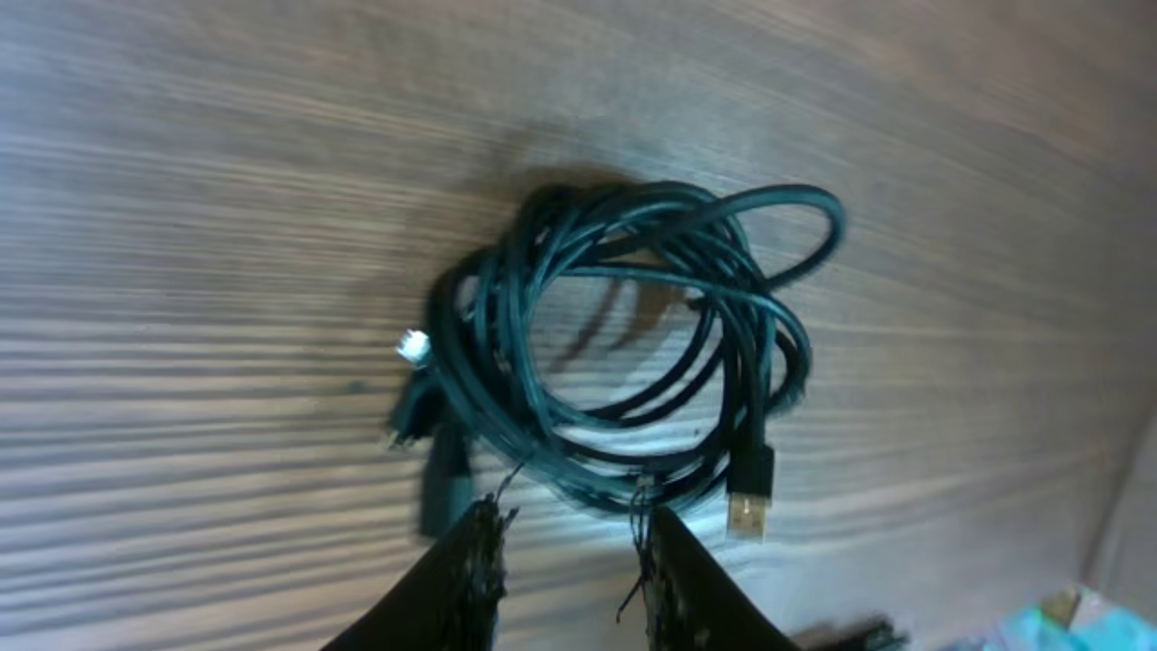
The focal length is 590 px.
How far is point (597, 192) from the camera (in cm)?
19.2
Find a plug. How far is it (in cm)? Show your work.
Location: (752, 462)
Opposite edges: (750, 449), (750, 537)
Apparent size = 537 - 449 = 88 px
Physical size ≈ 2.9 cm
Depth = focal length × physical size / apparent size = 590 × 2.9 / 88 = 19.4 cm
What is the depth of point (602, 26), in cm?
20.0
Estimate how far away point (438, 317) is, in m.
0.187
